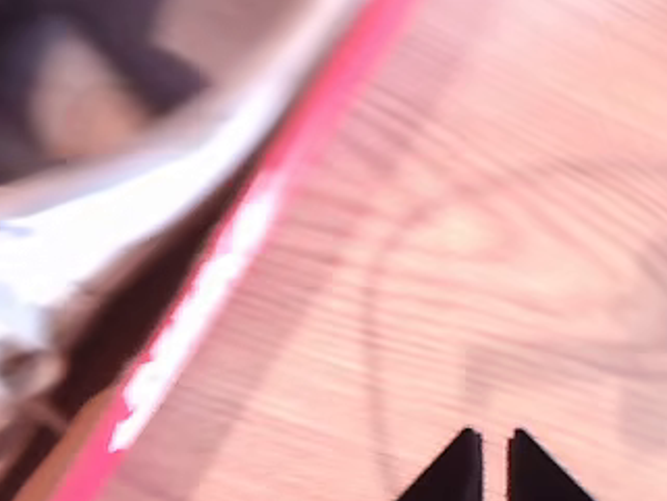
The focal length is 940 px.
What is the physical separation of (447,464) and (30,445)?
209mm

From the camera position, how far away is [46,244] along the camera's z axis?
22.7 centimetres

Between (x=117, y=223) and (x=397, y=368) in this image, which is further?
(x=397, y=368)

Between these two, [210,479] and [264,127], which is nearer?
[264,127]

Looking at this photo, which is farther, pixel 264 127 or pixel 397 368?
pixel 397 368

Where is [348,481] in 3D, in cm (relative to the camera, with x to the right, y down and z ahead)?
(0.5, 7.2, 29.7)

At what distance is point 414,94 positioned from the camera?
11.87 inches

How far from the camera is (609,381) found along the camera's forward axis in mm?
293

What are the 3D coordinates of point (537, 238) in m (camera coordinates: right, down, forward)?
(0.065, -0.004, 0.297)

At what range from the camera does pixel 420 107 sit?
0.301 metres

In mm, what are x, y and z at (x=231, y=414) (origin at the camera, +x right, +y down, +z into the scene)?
(-31, 51, 300)

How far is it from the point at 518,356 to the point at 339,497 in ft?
0.233

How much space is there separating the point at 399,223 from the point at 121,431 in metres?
0.103

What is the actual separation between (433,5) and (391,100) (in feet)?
0.111

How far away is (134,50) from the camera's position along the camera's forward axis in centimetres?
29.3

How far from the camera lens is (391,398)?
0.975 ft

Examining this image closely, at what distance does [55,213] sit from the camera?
221mm

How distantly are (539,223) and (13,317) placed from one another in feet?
0.504

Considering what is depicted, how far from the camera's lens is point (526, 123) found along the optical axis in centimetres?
29.9

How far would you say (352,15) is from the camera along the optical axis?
0.223m

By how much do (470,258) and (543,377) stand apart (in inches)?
1.75
